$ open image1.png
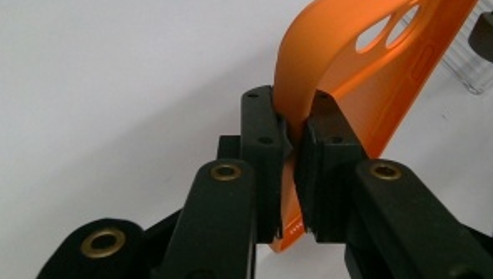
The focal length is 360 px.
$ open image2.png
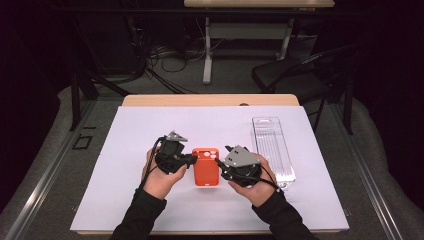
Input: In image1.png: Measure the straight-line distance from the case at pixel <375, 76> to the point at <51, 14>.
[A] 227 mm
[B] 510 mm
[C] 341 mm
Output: A
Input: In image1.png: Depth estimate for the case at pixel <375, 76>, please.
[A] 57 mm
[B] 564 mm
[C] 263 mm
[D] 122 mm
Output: D
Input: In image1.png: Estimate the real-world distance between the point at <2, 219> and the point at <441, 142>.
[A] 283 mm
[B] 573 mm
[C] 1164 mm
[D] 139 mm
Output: A
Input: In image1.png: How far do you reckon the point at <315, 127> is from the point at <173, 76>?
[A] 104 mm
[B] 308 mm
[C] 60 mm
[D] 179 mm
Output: D
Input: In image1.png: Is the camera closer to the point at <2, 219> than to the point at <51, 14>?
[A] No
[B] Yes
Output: B
